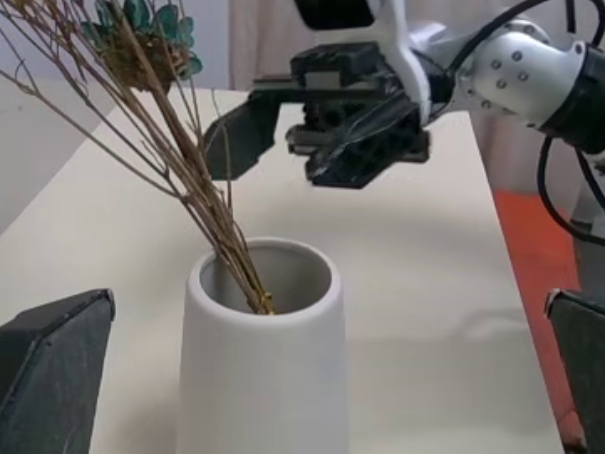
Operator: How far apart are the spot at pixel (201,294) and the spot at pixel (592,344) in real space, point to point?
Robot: 0.153 m
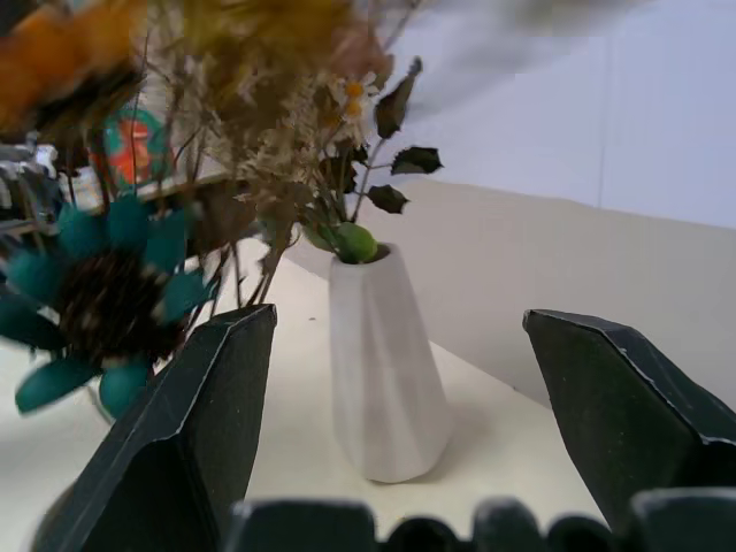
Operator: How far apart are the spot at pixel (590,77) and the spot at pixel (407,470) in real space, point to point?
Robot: 0.570 m
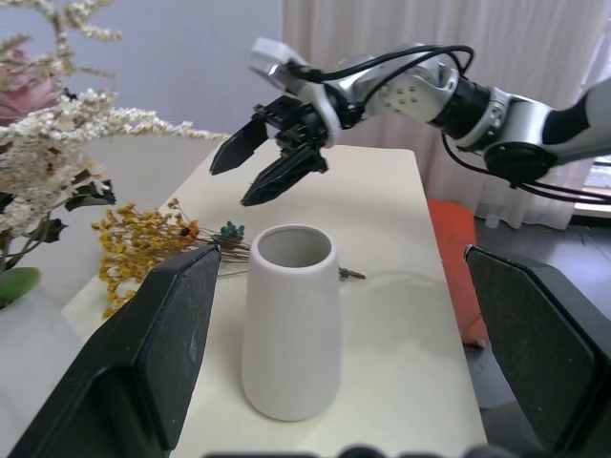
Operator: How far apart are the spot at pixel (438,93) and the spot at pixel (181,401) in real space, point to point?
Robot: 0.368 m
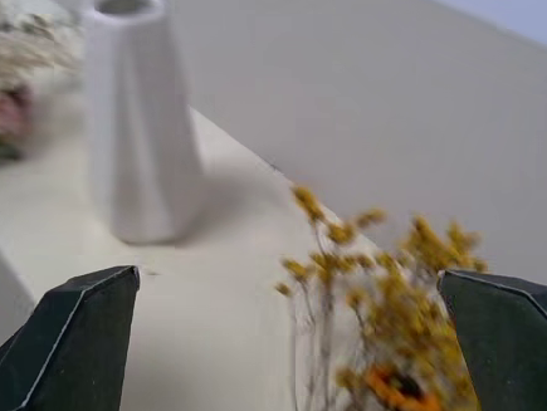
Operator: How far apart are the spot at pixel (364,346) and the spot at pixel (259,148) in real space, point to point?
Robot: 0.197 m
